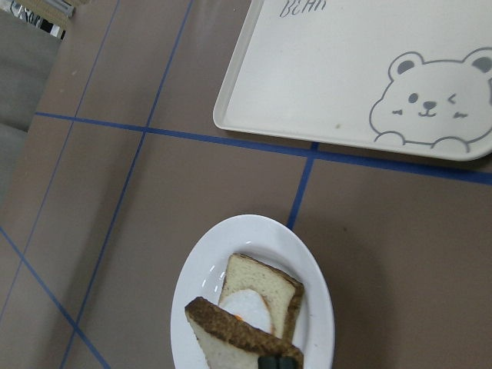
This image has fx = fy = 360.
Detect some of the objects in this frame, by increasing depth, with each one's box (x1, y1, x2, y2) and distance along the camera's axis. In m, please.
- white bear tray: [214, 0, 492, 161], 0.361 m
- fried egg: [219, 289, 274, 334], 0.386 m
- white plate: [171, 214, 334, 369], 0.397 m

